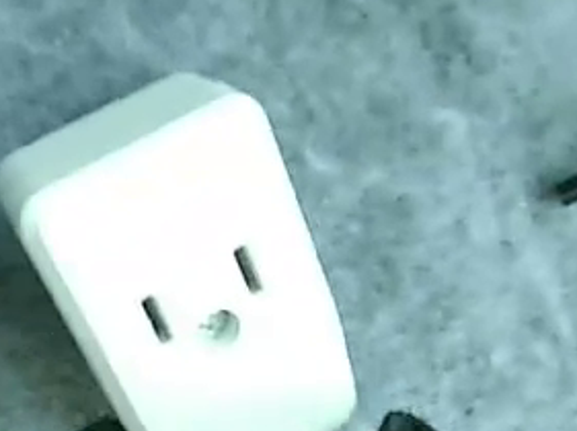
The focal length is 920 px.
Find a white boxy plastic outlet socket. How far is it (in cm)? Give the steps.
Position in the image: (179, 271)
Edge pixels: (86, 359), (312, 246)
Size in the image = sqrt((312 - 86)**2 + (359 - 246)**2) = 253 px
Real size ~ 2.9 cm
Depth = focal length * real size / size in the image = 920 * 2.9 / 253 = 10.5 cm
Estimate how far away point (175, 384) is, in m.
0.110
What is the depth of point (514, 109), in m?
0.131
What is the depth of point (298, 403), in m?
0.116
